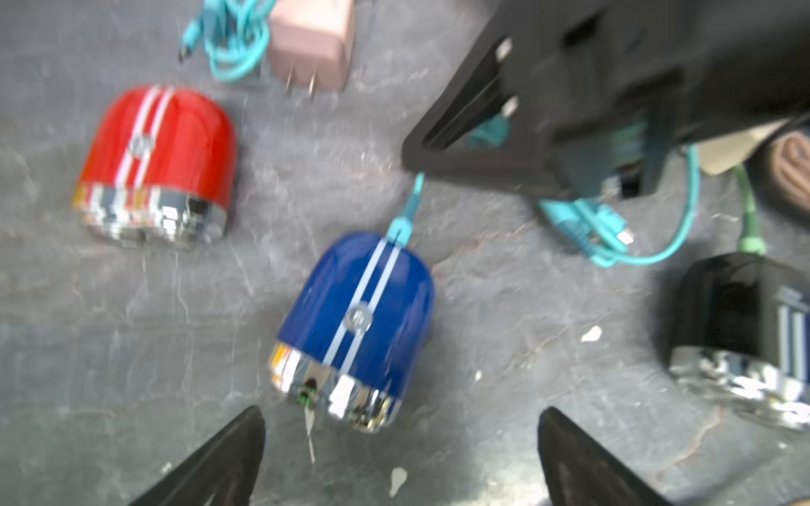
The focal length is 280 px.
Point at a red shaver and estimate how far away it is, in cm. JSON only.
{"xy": [161, 153], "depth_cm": 11.9}
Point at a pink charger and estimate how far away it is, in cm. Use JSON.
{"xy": [311, 39], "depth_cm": 14.8}
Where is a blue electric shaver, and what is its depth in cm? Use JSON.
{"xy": [359, 315], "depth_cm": 10.3}
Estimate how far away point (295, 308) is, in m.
0.110
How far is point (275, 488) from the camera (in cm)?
11.9
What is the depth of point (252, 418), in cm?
8.7
